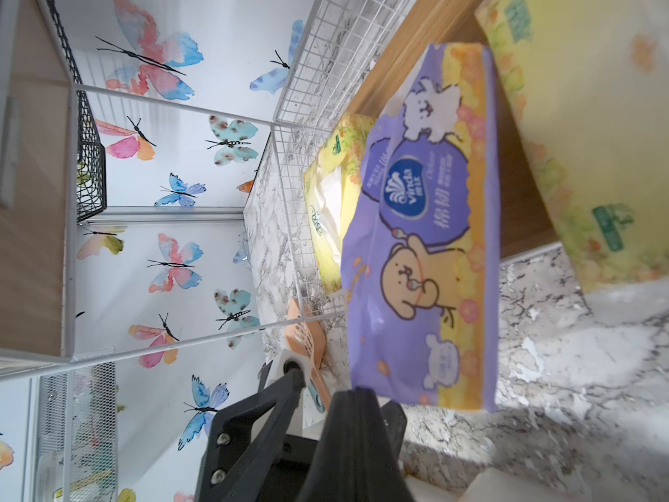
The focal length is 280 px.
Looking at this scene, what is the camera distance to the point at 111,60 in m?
0.41

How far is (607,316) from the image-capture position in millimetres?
134

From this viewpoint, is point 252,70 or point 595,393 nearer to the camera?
point 595,393

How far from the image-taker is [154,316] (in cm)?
68.9

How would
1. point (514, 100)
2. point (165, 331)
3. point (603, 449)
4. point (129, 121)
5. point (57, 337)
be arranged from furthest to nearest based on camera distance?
1. point (165, 331)
2. point (129, 121)
3. point (57, 337)
4. point (603, 449)
5. point (514, 100)

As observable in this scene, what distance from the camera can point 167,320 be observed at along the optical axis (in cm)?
69.7

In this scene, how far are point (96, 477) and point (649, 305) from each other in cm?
66.7

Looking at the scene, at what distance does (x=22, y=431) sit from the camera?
54.5cm

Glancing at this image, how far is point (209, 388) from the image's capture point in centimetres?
69.3

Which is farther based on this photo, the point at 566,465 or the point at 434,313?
the point at 566,465

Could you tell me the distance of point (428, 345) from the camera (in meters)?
0.09

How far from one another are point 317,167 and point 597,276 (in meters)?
0.21

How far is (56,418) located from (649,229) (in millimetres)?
793

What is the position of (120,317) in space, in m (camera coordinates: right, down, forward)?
(-0.487, 0.141, 0.659)

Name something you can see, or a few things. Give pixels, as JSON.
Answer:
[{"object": "lavender pack", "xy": [420, 244]}]

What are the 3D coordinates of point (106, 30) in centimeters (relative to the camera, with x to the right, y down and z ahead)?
(-29.4, -26.6, 37.4)

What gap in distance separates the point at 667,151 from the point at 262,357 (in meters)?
0.80

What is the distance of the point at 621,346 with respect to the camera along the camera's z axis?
0.428 feet
